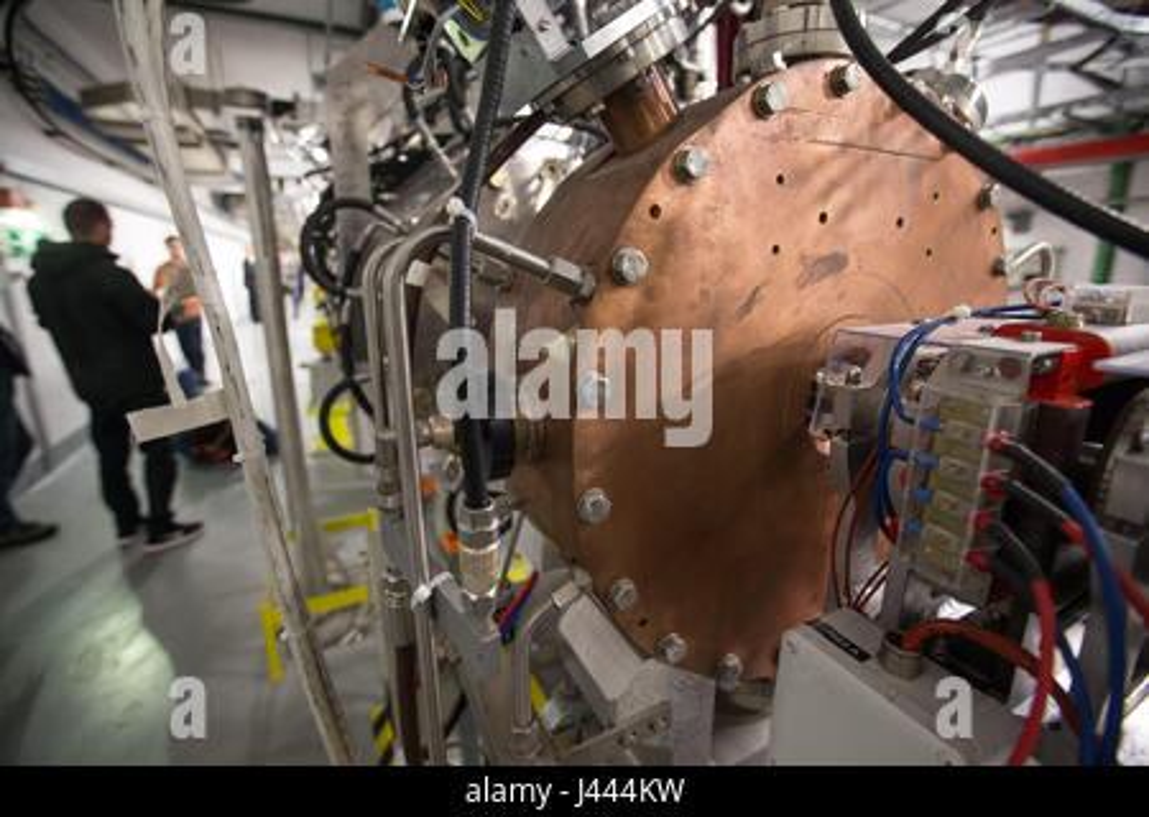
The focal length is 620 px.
Now determine: the spot at (741, 404) or the electrical junction box at (877, 705), which is farther from the camera?
A. the electrical junction box at (877, 705)
B. the spot at (741, 404)
Answer: B. the spot at (741, 404)
Give the depth of the copper pipe at (639, 113) relative to the camera.
A. 493 mm
B. 854 mm
Answer: A. 493 mm
What's the depth of the metal pipe at (404, 419) in this frame?
A. 176 mm
B. 497 mm
C. 105 mm
D. 296 mm
Answer: B. 497 mm
What distance is the spot at (591, 445) from the camera at?
A. 136 mm
B. 869 mm
C. 469 mm
D. 253 mm
Answer: C. 469 mm
I want to know how far the spot at (192, 407) is from the camera.
A. 1902 mm
B. 532 mm
C. 3597 mm
D. 1006 mm
Answer: B. 532 mm
